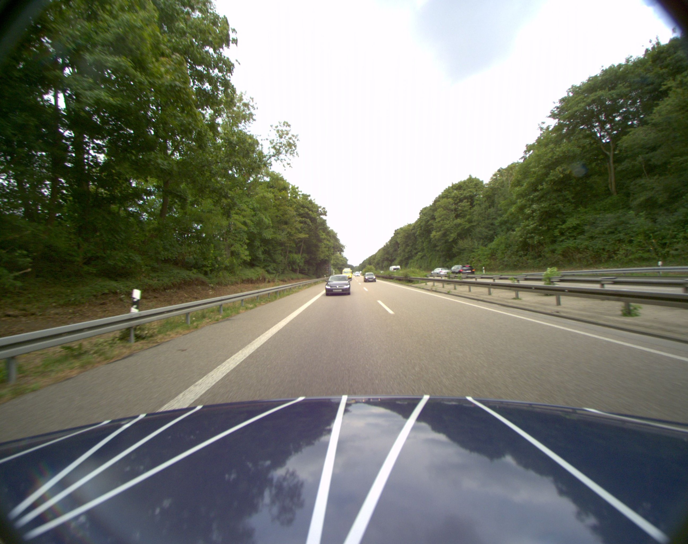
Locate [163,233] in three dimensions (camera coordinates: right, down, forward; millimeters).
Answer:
(-9132, -2078, 12127)

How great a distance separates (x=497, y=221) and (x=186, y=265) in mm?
47441

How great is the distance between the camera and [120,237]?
9.88m

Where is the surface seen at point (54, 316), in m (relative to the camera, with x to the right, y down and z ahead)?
(-8.70, 1.25, 7.22)

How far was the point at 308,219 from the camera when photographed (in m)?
33.4

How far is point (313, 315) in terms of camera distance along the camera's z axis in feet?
31.6

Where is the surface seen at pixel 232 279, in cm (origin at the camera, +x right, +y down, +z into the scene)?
(-873, 34, 1875)

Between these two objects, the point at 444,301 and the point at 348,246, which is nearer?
the point at 444,301

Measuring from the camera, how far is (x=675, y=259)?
1776cm

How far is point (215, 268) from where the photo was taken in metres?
16.7

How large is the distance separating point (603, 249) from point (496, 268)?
15465 millimetres

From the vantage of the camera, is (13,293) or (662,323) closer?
(662,323)

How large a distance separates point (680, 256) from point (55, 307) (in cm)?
3575

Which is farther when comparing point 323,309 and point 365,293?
point 365,293

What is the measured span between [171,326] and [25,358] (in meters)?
4.04

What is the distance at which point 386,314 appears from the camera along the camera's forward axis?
29.9ft

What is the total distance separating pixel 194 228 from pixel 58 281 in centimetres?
742

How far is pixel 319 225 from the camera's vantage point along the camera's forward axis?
40942 millimetres

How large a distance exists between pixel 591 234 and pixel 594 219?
2.99 m

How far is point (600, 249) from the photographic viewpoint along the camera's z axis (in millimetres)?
22918

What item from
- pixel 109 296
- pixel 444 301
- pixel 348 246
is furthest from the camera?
pixel 348 246

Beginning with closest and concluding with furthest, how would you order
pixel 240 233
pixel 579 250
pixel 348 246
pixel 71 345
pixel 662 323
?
pixel 71 345 < pixel 662 323 < pixel 240 233 < pixel 579 250 < pixel 348 246

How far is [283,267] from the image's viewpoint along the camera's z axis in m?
36.2
